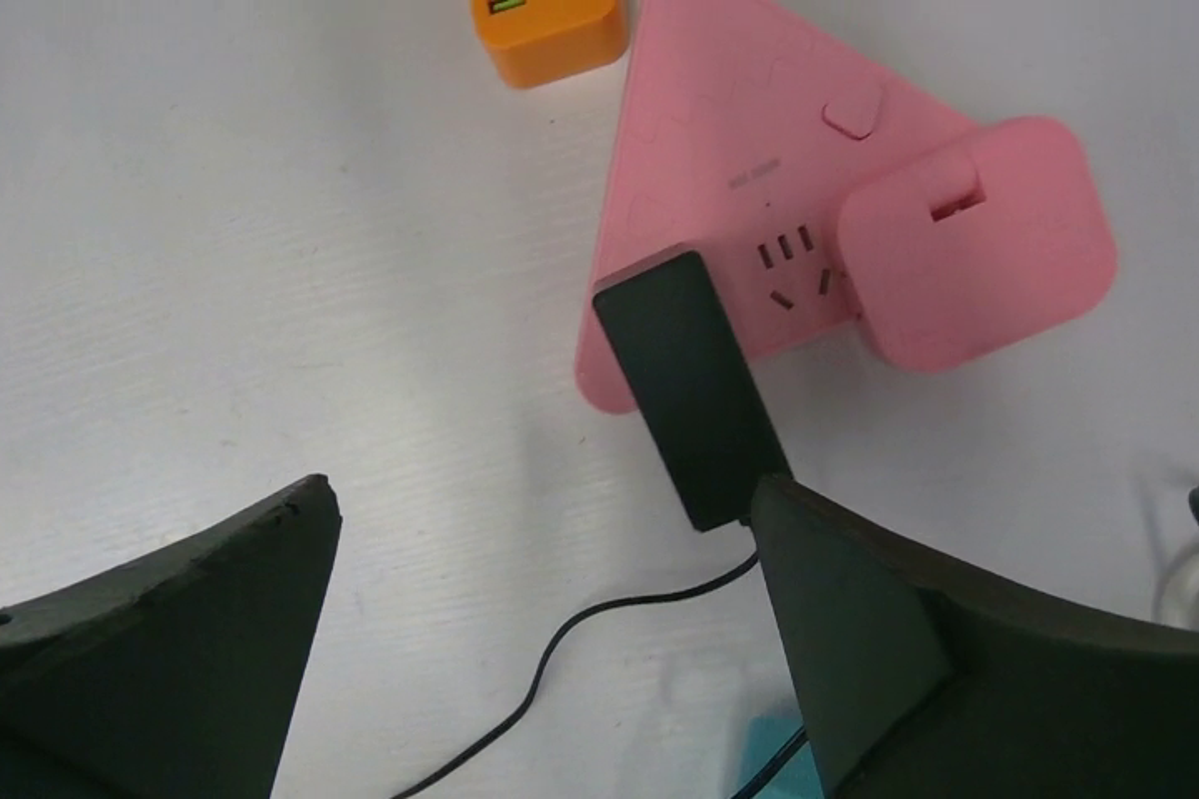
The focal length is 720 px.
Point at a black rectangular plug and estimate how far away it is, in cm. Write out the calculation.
Position in the image: (695, 383)
Opposite edges: (645, 419), (750, 373)
Size in pixels = √((750 - 645)² + (419 - 373)²) = 115 px
Physical size ≈ 2.9 cm
Depth = focal length × physical size / size in pixels = 720 × 2.9 / 115 = 18.2 cm
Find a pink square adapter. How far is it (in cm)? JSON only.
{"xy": [978, 233], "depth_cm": 19.0}
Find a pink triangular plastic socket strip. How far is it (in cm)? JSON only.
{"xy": [711, 150], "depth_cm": 21.0}
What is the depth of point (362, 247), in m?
0.279
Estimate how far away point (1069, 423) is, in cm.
23.0
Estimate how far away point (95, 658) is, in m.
0.071
